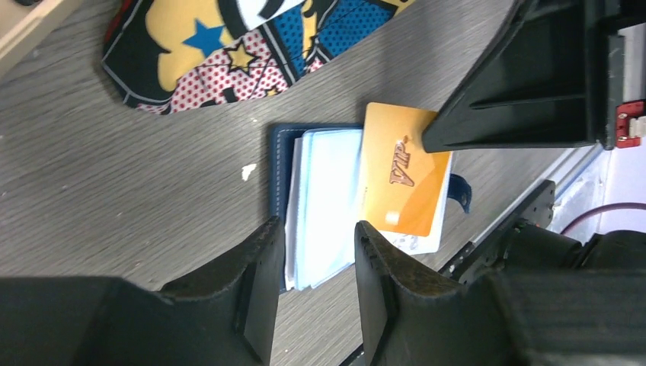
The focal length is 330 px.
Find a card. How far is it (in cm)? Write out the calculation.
Location: (402, 173)
Opposite edges: (396, 231), (411, 108)
Size in pixels = √((411 - 396)² + (231 - 108)²) = 124 px
Physical size ≈ 8.2 cm
Distance = focal length · physical size / size in pixels = 330 · 8.2 / 124 = 21.8 cm
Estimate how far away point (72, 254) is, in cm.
14.1
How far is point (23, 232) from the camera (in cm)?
12.9
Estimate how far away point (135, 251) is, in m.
0.15
